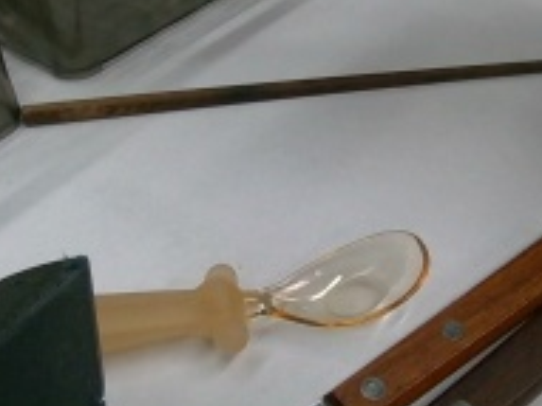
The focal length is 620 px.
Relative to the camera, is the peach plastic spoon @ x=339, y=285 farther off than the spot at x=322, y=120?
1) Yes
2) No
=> 2
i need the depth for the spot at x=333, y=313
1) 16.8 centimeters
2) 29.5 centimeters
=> 1
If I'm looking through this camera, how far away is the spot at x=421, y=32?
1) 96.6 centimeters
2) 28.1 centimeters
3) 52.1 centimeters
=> 2
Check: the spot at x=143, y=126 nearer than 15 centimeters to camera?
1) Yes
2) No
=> 2
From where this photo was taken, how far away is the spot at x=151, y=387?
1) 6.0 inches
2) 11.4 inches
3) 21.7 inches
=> 1
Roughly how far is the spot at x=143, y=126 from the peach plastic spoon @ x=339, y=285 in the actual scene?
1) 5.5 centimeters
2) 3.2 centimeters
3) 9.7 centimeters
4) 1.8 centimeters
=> 3
